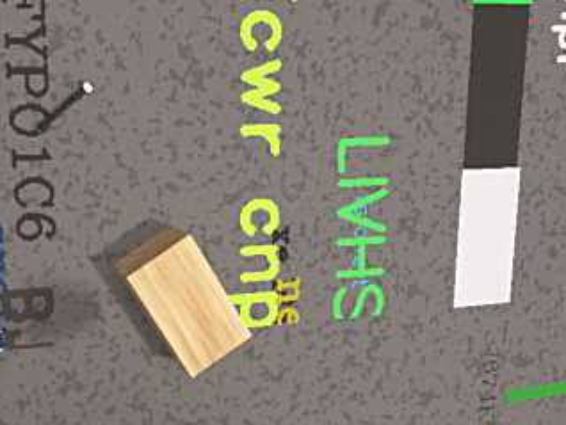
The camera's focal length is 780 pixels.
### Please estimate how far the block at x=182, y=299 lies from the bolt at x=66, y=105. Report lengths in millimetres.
79

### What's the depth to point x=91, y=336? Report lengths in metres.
0.284

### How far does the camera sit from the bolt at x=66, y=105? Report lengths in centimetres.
26.7

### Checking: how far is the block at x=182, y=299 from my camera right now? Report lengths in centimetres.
27.2

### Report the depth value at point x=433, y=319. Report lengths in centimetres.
34.4

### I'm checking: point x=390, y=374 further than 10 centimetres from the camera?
Yes.

